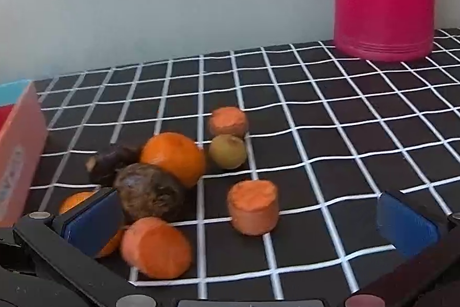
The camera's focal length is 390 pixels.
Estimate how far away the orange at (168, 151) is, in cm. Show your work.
Physical span ≈ 4.2 cm
Edge pixels: (148, 140), (204, 171)
Span in pixels = sqrt((204 - 148)^2 + (171 - 140)^2) = 64 px
Distance = focal length * physical span / span in pixels = 390 * 4.2 / 64 = 25.6 cm
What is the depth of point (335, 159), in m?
0.28
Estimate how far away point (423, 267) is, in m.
0.07
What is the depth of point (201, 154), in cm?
25.9
